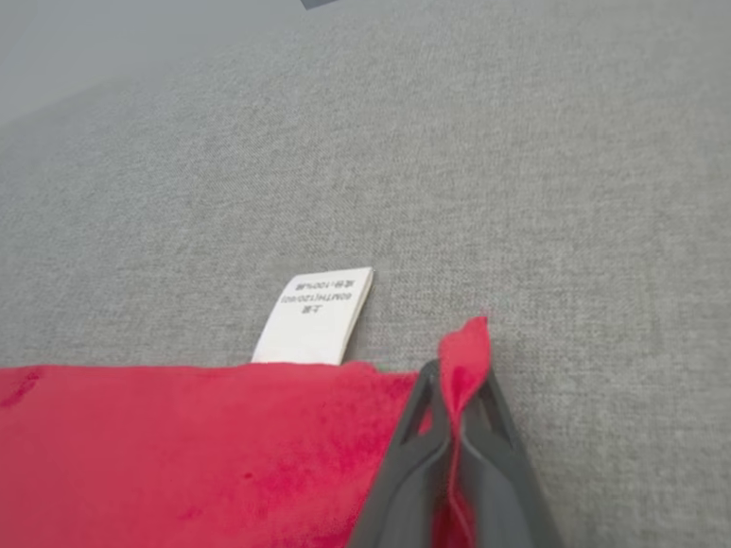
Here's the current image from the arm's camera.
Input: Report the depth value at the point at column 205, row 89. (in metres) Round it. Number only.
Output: 0.26
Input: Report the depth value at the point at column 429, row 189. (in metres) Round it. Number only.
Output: 0.14
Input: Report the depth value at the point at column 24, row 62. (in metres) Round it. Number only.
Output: 0.76
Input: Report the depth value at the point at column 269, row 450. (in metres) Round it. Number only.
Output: 0.11
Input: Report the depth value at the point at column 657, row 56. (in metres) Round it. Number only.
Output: 0.13
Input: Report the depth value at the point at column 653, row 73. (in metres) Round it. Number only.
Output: 0.13
